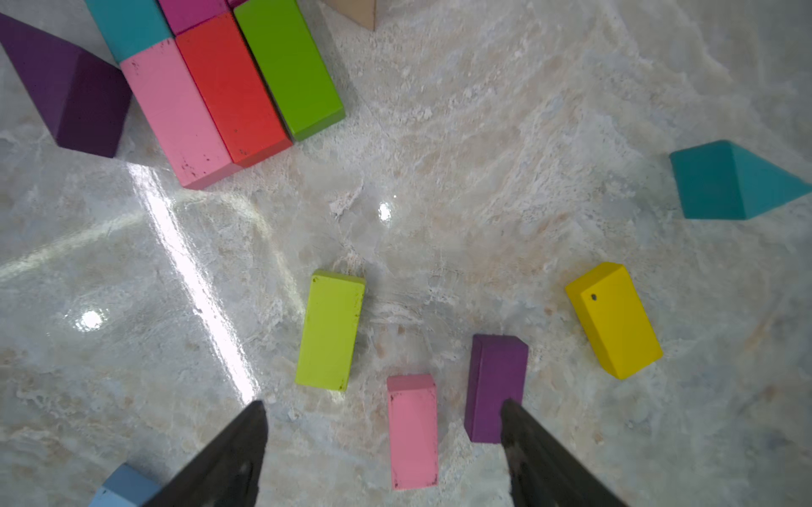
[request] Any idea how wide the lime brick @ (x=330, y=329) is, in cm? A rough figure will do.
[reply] About 3cm.
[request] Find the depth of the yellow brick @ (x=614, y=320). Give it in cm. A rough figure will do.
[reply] About 17cm.
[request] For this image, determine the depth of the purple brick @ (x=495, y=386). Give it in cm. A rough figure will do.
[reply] About 17cm.
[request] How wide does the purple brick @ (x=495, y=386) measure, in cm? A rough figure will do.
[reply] About 3cm.
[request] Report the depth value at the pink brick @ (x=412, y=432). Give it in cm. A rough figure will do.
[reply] About 17cm.
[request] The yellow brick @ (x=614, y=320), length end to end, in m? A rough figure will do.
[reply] About 0.06m.
